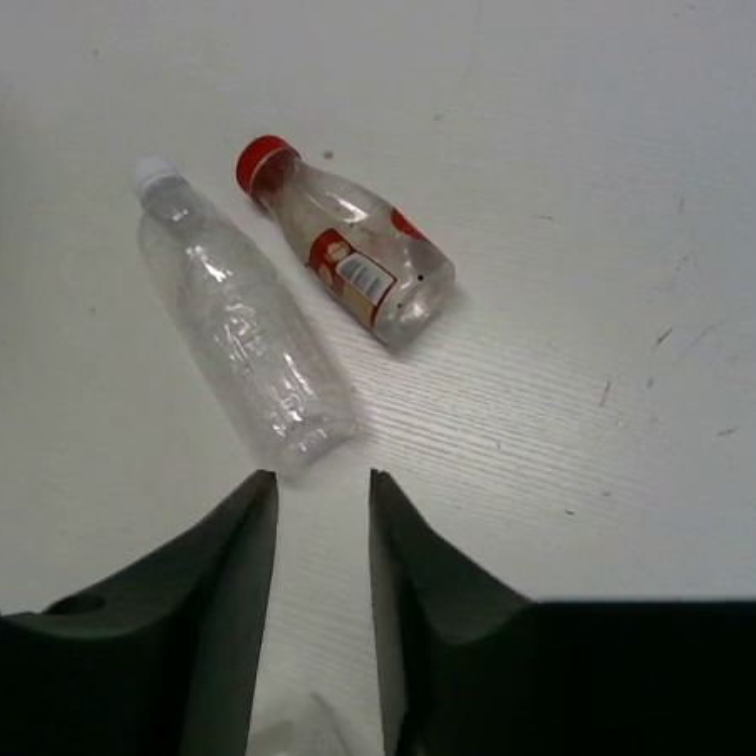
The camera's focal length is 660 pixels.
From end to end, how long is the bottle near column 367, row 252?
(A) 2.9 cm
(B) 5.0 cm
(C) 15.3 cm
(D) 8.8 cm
C
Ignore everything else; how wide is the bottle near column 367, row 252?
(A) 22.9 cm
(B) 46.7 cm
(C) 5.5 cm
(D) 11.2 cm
C
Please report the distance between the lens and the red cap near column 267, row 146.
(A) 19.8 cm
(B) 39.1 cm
B
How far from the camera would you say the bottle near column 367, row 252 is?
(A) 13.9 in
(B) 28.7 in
A
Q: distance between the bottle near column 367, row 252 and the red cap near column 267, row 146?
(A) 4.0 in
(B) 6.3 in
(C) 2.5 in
A
